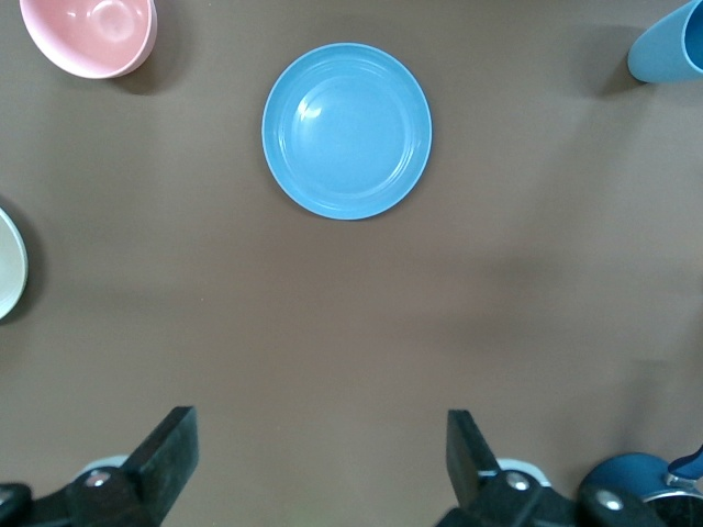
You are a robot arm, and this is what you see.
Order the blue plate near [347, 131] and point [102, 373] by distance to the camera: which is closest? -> The blue plate near [347, 131].
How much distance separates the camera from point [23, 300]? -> 57.5 centimetres.
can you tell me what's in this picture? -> a blue plate sits on a plain grey-brown surface with a pink bowl, a blue cup and a white dish partly in view around it, and the dark gripper fingers show at the bottom next to a blue object with a metal part.
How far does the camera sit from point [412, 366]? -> 59.3 centimetres.
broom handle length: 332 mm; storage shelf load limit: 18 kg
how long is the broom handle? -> the broom handle is 332 mm long.
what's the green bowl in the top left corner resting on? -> the bowl in the top left is actually pink, not green, and it's on a grey-brown surface.
